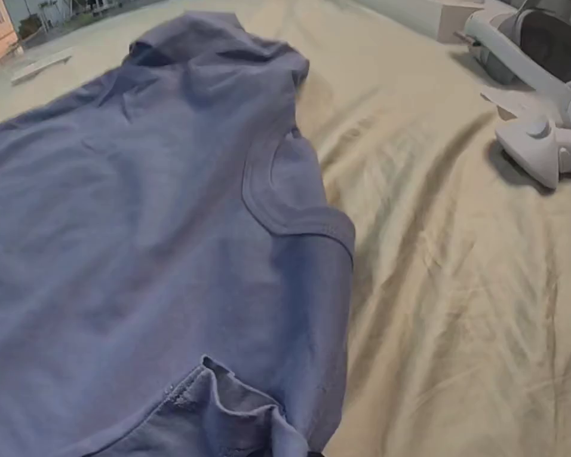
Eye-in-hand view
Input: Is it the spot at pixel x=560, y=174 or the spot at pixel x=448, y=448 that's closer to the camera?
Output: The spot at pixel x=448, y=448
Input: Looking at this photo, what's the depth of the spot at pixel x=551, y=370?
Output: 0.128 m
Input: depth of the spot at pixel x=403, y=374
Output: 0.134 m
Input: Say which is more distant from the camera: the spot at pixel x=377, y=385 or the spot at pixel x=398, y=201.
Output: The spot at pixel x=398, y=201
Input: What's the distance from my viewpoint to the spot at pixel x=425, y=73?
Output: 0.343 m
Input: Estimate how far the spot at pixel x=377, y=385 lies from the spot at pixel x=560, y=174 in the physical scene.
Output: 0.255 m
